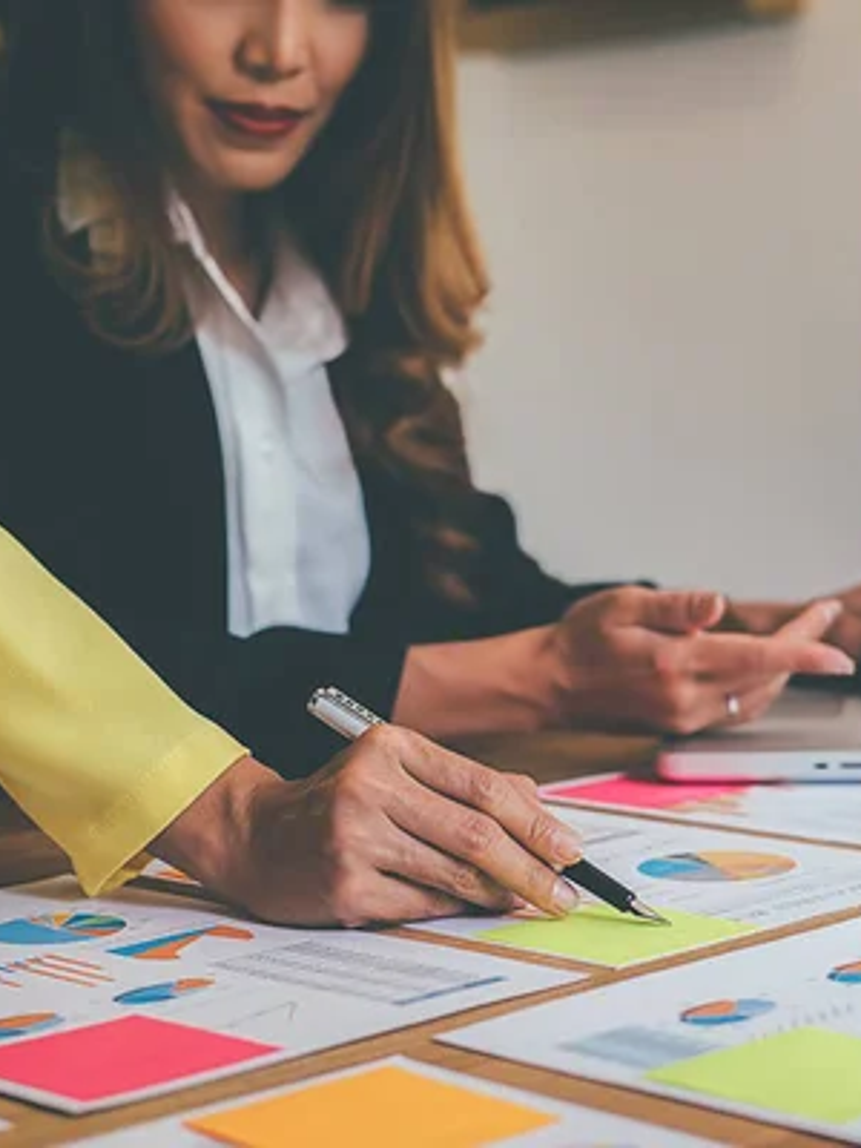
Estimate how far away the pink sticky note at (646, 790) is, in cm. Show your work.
Endpoints: (545, 786), (731, 798)
Real size ≈ 10.6 cm
Size in the image = sqrt((731 - 545)^2 + (798 - 786)^2) = 186 px
Focal length ≈ 2230 px
Depth = focal length * real size / size in the image = 2230 * 10.6 / 186 = 127.1 cm
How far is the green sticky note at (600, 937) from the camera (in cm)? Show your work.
Endpoints: (477, 930), (723, 942)
Real size ≈ 10.2 cm
Size in the image = sqrt((723 - 477)^2 + (942 - 930)^2) = 246 px
Depth = focal length * real size / size in the image = 2230 * 10.2 / 246 = 92.5 cm
